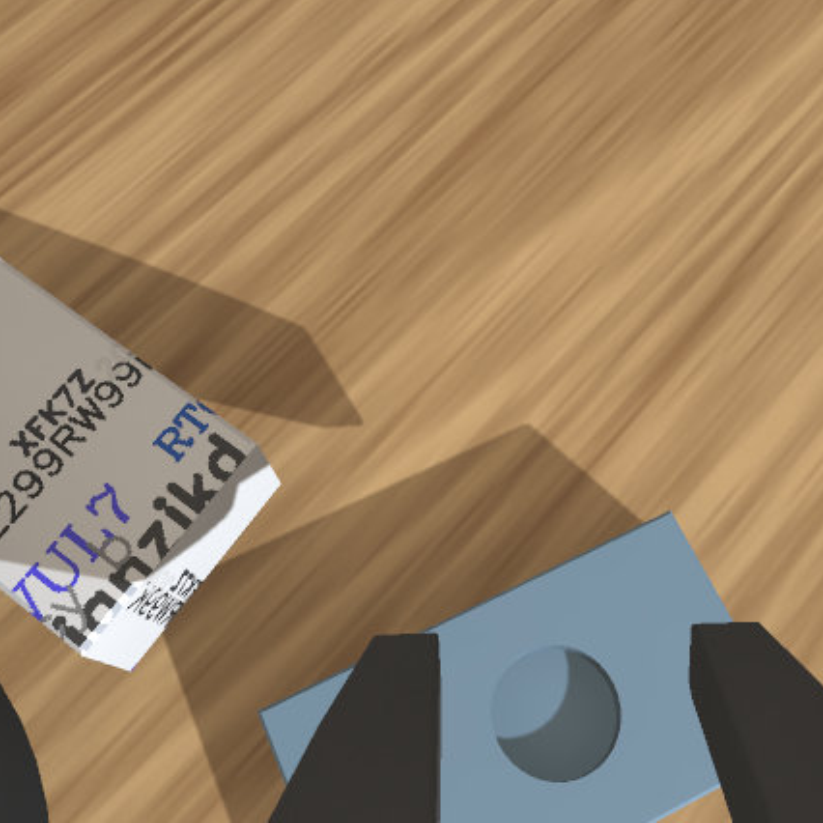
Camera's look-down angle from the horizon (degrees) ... 71 deg
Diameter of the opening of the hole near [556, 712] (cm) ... 1.8 cm
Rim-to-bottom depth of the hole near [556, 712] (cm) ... 0.5 cm
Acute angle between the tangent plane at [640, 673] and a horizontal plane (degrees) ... 0 deg
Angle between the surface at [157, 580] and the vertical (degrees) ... 1 deg
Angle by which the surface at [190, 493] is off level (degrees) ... 1 deg
